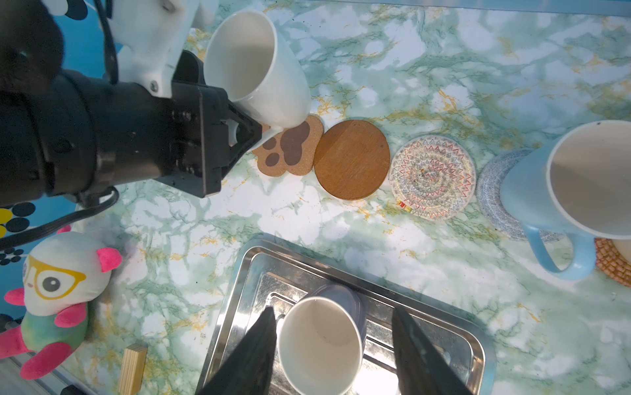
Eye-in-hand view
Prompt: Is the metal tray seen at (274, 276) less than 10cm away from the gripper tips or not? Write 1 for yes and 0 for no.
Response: 0

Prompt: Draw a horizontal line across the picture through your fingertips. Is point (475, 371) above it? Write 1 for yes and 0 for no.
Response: 0

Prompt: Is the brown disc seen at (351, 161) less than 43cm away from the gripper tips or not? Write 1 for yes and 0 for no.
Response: 1

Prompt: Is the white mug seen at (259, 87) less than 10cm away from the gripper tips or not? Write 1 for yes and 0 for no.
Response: 0

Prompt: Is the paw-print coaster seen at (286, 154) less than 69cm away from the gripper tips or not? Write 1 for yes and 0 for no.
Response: 1

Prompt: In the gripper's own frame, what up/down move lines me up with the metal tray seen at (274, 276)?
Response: 15.9cm down

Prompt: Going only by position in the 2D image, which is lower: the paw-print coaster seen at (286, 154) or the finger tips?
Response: the finger tips

